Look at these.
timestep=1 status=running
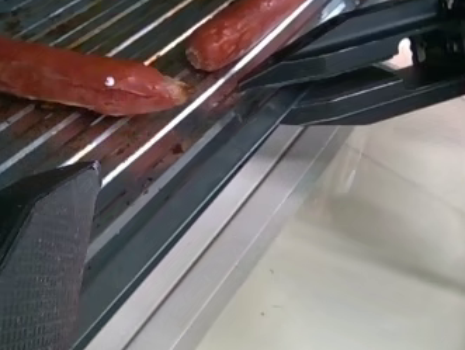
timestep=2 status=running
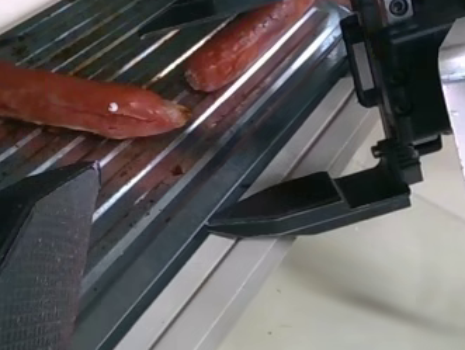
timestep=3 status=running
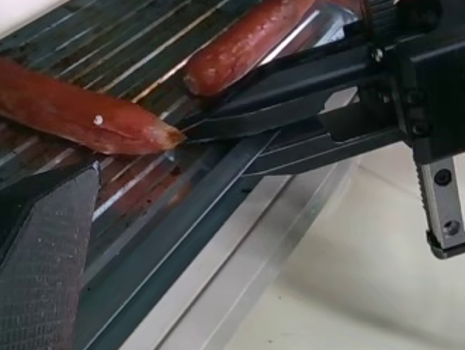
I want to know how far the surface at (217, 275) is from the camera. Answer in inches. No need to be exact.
10 inches.
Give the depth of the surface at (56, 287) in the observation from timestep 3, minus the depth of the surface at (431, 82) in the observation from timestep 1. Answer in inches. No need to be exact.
-4 inches.
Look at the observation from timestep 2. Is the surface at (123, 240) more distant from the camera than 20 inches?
Nope.
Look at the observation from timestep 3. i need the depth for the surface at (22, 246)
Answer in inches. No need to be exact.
3 inches.
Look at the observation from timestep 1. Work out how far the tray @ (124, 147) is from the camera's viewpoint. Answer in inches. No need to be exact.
7 inches.
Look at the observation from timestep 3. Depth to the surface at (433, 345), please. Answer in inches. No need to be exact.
9 inches.
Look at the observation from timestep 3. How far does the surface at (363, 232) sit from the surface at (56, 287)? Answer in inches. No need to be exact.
8 inches.
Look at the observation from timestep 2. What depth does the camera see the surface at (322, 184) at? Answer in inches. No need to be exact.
9 inches.
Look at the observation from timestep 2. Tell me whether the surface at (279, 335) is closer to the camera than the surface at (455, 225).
Yep.
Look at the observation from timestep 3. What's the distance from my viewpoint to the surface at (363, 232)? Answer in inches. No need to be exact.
10 inches.
